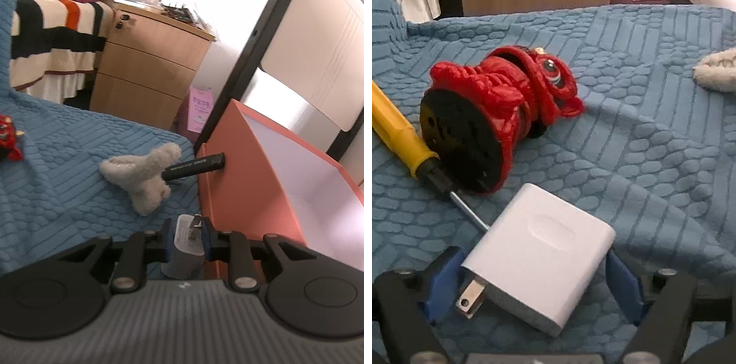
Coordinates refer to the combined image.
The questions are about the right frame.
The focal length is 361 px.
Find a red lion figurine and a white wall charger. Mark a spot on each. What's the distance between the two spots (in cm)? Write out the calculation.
Red lion figurine: pixel (503, 108), depth ≈ 18.5 cm
White wall charger: pixel (546, 253), depth ≈ 13.5 cm
Difference across the image ≈ 6.7 cm
Depth difference = 18.5 − 13.5 = 5.0 cm
Total distance = √(difference across the image² + depth difference²) = √(6.7² + 5.0²) = 8.4 cm
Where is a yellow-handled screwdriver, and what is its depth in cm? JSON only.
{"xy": [392, 128], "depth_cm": 22.3}
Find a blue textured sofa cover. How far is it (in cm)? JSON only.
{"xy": [658, 157], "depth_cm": 24.0}
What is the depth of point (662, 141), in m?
0.245
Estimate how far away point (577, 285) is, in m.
0.129
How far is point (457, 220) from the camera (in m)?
0.210
